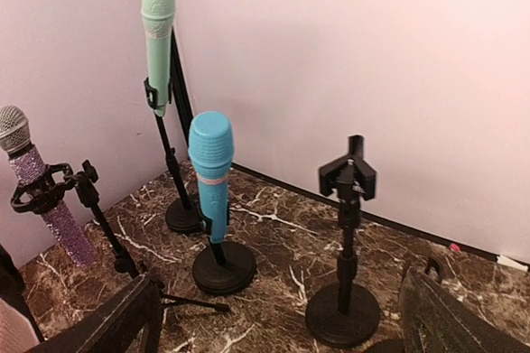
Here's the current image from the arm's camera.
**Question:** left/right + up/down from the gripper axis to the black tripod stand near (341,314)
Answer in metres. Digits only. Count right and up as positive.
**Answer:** (0.09, -0.31)

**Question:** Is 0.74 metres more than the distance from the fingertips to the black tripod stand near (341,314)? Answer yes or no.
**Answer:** yes

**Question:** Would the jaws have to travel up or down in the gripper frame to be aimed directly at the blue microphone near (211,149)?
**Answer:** down

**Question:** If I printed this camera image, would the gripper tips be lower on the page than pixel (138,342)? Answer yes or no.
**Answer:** no

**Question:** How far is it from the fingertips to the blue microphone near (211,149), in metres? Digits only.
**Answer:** 0.20

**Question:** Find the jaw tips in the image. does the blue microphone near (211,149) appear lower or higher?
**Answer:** higher

